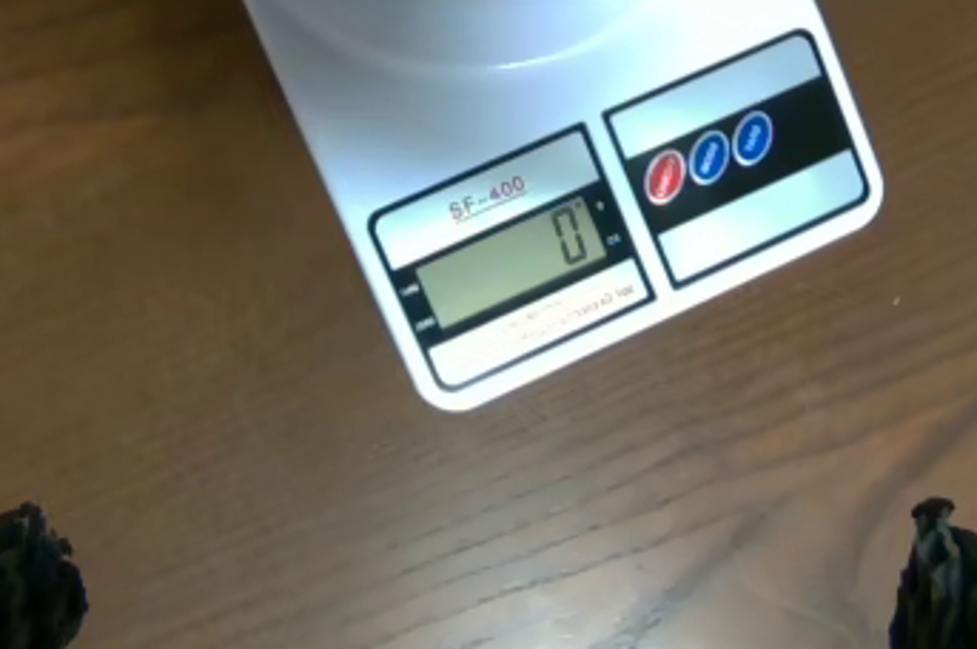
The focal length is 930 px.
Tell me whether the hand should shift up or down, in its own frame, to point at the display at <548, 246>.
Move down.
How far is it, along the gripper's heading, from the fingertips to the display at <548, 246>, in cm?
About 16.7 cm.
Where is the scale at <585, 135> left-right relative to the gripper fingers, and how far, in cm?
From here, 2.6 cm right.
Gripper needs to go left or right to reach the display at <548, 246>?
The display at <548, 246>? right.
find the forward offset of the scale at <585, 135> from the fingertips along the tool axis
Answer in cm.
Around 18.1 cm forward.
